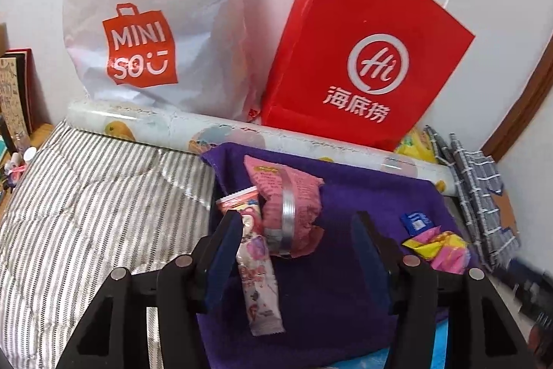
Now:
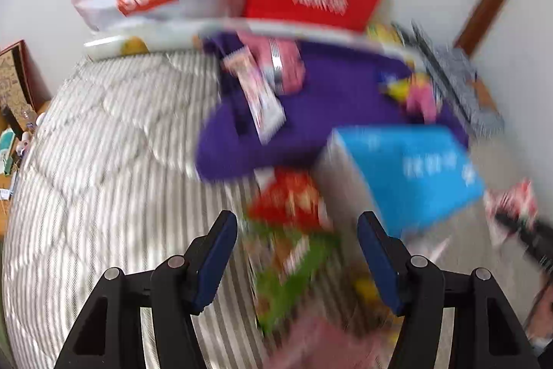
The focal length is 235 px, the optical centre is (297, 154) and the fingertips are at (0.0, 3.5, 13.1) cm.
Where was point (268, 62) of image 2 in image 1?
[276, 217]
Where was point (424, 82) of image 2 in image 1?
[459, 244]
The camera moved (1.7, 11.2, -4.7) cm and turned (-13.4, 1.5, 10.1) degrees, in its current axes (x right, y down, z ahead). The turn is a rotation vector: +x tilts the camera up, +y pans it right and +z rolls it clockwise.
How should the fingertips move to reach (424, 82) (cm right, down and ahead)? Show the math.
Same point in image 1: (459, 244)
Lens distortion: too large to triangulate
Depth ~ 26.5 cm
Right of the camera ~ 16.6 cm
Down from the camera ~ -9.4 cm
Offset = (right, down, depth) - fingertips = (16.6, -9.4, 26.5) - (0.0, 3.5, 13.1) = (16.6, -12.9, 13.4) cm
Would the fingertips close on that exact spot? no
